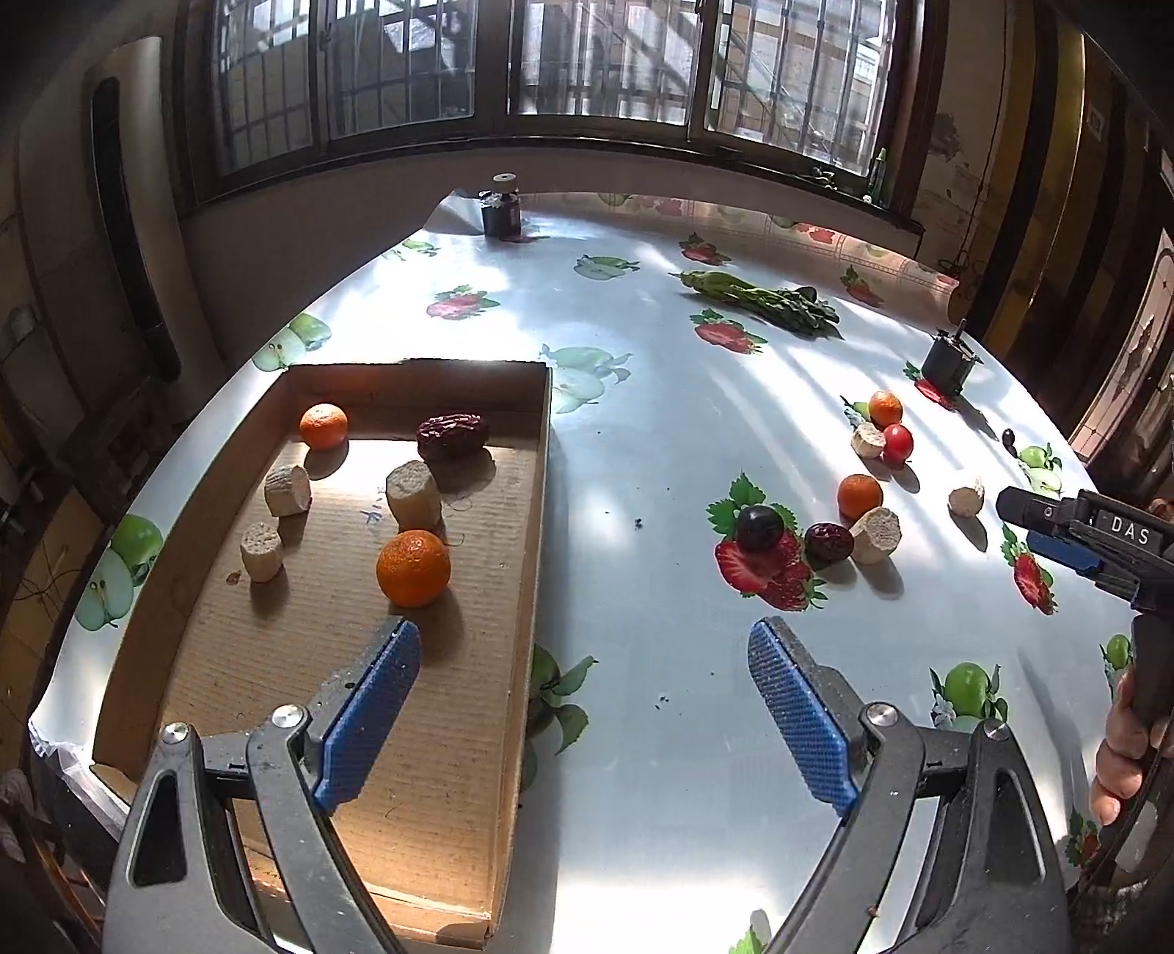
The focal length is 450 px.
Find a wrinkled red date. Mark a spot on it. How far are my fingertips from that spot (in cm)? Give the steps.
Where the fingertips would meet: pixel (584, 612), depth ≈ 13.1 cm
Wrinkled red date: pixel (450, 435), depth ≈ 24.8 cm
Forward = object depth − fingertip depth = 24.8 − 13.1 = 11.7 cm
Right of the fingertips ≈ -7.7 cm
Down from the fingertips ≈ -6.9 cm
Total distance = √(forward² + right² + down²) = √(11.7² + (-7.7)² + (-6.9)²) = 15.6 cm
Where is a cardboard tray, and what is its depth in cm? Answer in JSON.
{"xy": [213, 650], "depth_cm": 16.5}
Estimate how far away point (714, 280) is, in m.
0.445
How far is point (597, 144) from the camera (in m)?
0.967
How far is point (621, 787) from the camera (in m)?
0.155
